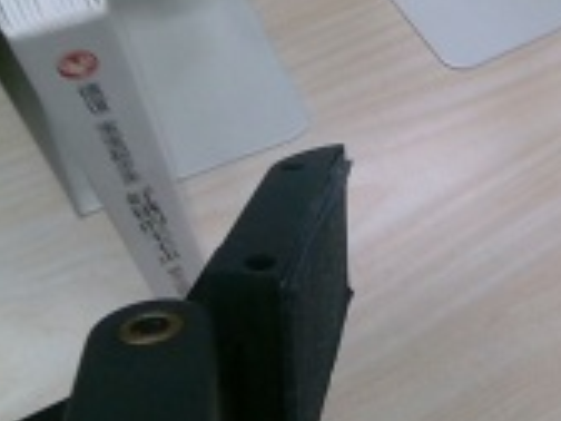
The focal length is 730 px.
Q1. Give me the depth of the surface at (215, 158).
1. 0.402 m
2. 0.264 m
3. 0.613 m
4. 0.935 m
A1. 2. 0.264 m

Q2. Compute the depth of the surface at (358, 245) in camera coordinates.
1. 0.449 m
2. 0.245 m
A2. 2. 0.245 m

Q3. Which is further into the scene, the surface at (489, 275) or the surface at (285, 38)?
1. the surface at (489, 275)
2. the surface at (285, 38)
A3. 2. the surface at (285, 38)

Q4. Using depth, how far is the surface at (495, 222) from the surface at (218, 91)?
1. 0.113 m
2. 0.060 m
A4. 1. 0.113 m

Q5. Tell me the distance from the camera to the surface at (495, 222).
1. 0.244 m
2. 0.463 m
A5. 1. 0.244 m

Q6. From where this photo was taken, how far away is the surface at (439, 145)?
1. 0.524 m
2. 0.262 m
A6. 2. 0.262 m

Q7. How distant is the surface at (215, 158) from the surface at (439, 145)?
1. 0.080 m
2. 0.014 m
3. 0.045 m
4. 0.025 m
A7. 1. 0.080 m

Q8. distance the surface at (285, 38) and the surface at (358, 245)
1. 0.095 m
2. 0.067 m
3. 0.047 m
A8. 1. 0.095 m

